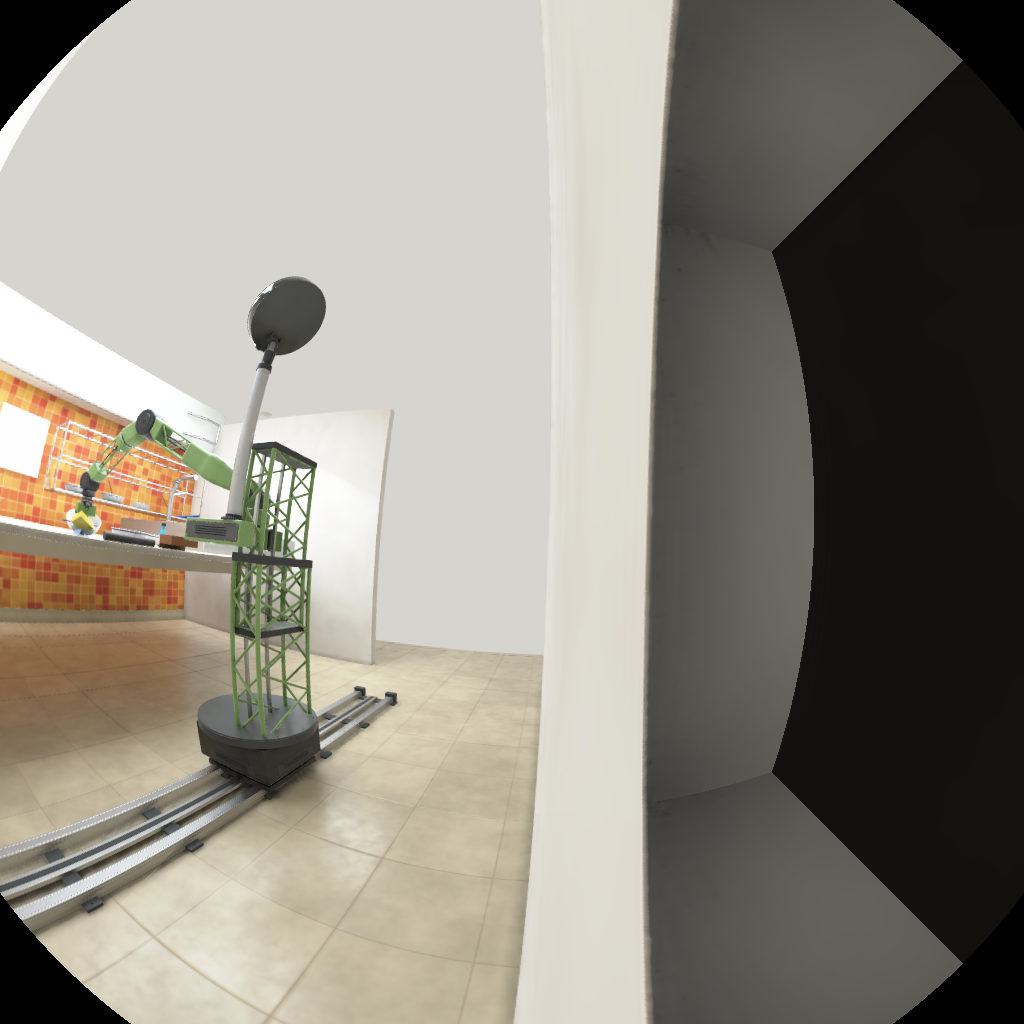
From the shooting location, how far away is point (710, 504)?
139 millimetres

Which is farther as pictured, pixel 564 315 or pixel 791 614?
pixel 564 315

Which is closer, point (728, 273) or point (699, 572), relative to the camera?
point (728, 273)

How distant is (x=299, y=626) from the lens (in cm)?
124.9

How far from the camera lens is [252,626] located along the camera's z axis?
1008 millimetres

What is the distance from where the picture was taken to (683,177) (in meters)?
0.120

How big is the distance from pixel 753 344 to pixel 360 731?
6.992 feet

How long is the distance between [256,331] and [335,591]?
100.52 inches

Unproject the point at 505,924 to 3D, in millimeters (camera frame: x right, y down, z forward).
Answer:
(-15, 979, 534)

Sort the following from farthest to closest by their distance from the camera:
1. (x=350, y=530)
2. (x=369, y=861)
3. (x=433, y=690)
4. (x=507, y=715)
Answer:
1. (x=350, y=530)
2. (x=433, y=690)
3. (x=507, y=715)
4. (x=369, y=861)

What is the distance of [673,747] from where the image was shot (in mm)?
147

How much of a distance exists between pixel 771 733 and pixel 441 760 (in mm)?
1785

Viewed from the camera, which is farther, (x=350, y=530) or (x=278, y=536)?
(x=350, y=530)

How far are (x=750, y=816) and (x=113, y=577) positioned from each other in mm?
4601

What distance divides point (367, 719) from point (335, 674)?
98.7 cm

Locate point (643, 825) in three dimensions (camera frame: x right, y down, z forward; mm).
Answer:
(76, 181, 161)

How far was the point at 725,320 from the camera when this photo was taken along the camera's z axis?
4.47 inches

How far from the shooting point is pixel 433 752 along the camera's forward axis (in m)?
1.535

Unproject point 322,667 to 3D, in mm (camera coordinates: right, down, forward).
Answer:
(-1542, 1266, 2697)

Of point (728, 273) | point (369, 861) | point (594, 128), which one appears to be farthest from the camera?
point (369, 861)

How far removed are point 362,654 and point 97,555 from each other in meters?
2.437

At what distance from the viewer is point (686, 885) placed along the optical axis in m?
0.090

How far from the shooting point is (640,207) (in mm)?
15
